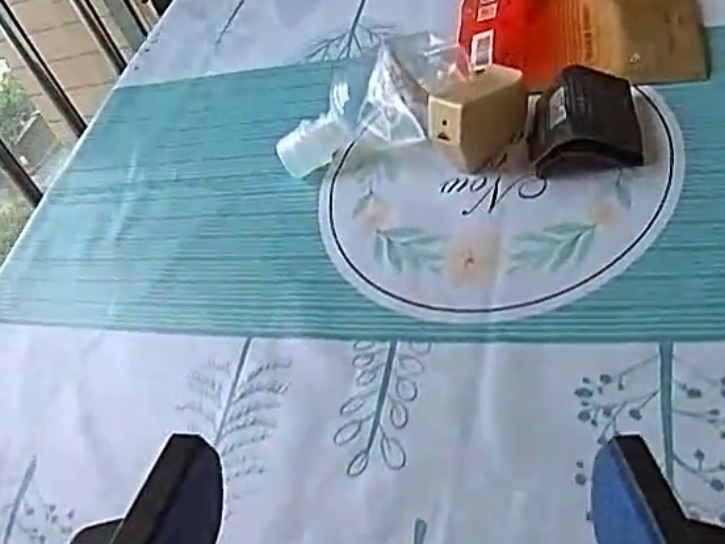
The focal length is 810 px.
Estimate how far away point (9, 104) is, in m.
0.832
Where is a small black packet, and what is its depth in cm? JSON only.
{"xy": [586, 126], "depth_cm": 40.3}
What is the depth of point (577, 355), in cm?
34.8
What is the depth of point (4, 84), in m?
0.820
